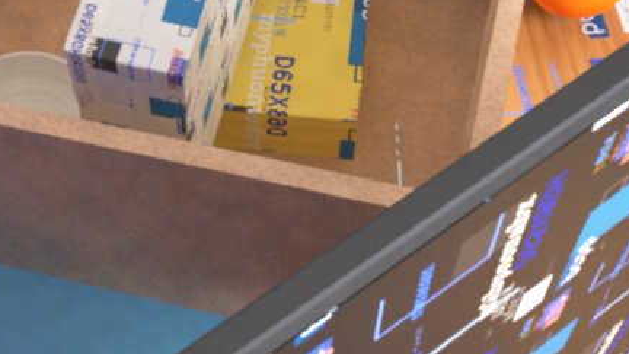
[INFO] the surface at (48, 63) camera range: 0.777 m
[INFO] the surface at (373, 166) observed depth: 0.770 m
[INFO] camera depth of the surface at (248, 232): 0.615 m
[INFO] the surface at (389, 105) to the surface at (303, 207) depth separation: 0.216 m
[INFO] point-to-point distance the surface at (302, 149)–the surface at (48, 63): 0.180 m
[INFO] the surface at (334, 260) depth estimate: 0.232 m
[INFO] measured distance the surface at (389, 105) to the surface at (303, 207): 0.232 m
